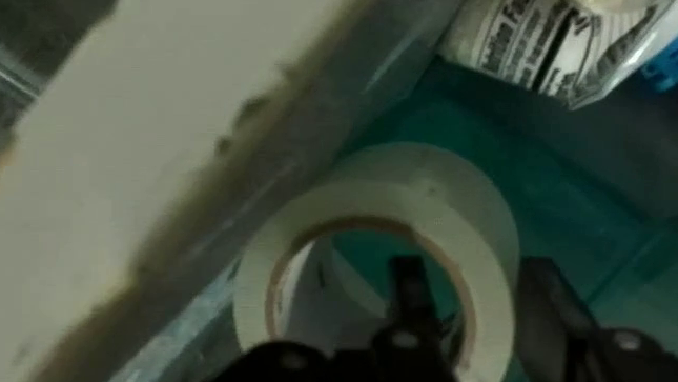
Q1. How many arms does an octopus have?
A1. Eight arms

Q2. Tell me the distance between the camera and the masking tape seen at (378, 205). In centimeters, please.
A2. 15.4 centimeters

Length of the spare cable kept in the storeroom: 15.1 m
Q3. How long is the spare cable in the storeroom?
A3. 15.1 m

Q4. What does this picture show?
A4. It shows a dim, slightly blurry close-up of a robot gripper near a roll of tape, with a printed food packet nearby.

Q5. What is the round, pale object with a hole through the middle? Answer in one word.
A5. Tape

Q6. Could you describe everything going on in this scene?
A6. A roll of pale tape with a brown inner core sits on a teal surface, with dark gripper parts reaching in from the bottom edge. A crinkled packet with printed nutrition text is in the upper right corner. A wide off-white slab or ledge with worn, brownish edges runs diagonally across the left side.

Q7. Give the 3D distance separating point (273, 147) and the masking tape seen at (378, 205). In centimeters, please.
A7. 5.5 centimeters

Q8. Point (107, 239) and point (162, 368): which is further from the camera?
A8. point (162, 368)

